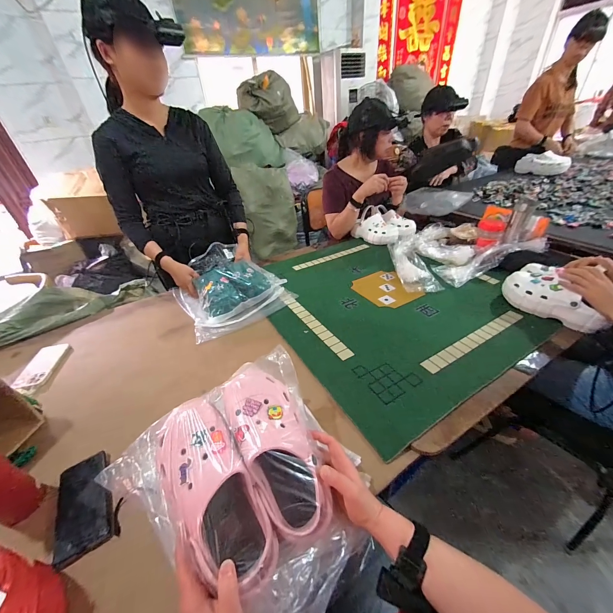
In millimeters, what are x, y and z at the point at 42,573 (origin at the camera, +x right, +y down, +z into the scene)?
(-353, 357, 360)

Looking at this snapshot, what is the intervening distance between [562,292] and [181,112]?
135.9cm

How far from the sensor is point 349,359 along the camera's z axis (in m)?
0.69

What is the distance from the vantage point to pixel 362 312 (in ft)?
2.84

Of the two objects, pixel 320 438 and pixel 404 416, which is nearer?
pixel 320 438

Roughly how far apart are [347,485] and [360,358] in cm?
33.6

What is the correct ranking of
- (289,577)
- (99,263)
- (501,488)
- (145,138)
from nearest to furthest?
(289,577) → (145,138) → (501,488) → (99,263)

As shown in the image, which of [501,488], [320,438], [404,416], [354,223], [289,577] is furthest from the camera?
[354,223]

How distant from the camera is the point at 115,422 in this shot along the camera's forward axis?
59.7cm

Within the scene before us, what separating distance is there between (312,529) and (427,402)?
35.0cm

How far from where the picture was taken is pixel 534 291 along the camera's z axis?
82.9 cm

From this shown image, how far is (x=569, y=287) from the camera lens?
2.493ft

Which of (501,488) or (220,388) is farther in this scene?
(501,488)

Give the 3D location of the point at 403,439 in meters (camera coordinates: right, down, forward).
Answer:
(0.193, 0.265, 0.536)

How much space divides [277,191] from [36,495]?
2580 mm

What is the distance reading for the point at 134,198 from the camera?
983 mm

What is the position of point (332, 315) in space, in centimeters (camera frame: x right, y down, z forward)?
(8.3, 2.8, 86.3)

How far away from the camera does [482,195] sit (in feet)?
5.10

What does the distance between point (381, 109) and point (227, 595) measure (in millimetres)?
1590

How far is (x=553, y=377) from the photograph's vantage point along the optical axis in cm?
87.0

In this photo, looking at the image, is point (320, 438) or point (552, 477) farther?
point (552, 477)

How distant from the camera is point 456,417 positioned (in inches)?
21.65

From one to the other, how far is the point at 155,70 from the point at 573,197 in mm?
1985
